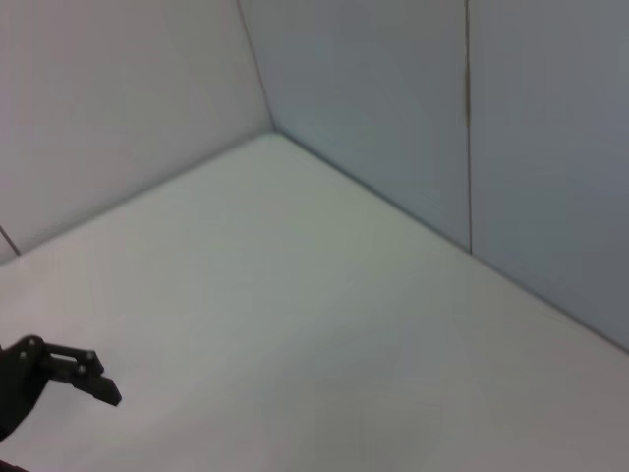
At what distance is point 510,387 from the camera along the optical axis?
1.578ft

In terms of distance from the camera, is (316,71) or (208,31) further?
(208,31)

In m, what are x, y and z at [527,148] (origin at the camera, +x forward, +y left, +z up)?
(0.454, -0.156, 0.067)

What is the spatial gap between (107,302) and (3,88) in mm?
264

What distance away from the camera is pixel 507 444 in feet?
1.463

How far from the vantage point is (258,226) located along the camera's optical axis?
0.698 meters

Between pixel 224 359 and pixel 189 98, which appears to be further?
pixel 189 98

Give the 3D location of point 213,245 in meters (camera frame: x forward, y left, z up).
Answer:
(0.685, 0.124, -0.009)

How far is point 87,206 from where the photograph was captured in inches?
30.67

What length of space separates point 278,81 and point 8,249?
396mm

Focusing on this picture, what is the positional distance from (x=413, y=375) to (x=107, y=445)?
0.266 meters

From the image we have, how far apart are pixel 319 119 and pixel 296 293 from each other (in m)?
0.240

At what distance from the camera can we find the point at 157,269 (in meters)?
0.671

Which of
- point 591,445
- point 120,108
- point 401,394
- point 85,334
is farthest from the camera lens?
point 120,108

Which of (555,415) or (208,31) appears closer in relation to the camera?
(555,415)

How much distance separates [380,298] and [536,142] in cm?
21.3

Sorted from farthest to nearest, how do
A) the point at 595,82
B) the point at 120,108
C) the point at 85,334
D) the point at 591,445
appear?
the point at 120,108, the point at 85,334, the point at 591,445, the point at 595,82

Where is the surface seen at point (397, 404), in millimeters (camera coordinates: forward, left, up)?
(487, -62, -136)

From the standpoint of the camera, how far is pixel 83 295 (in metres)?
0.662

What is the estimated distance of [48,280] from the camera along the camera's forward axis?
2.272ft

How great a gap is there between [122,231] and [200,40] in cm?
26.0

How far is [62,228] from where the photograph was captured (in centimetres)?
77.1

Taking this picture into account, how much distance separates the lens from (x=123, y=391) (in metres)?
0.549
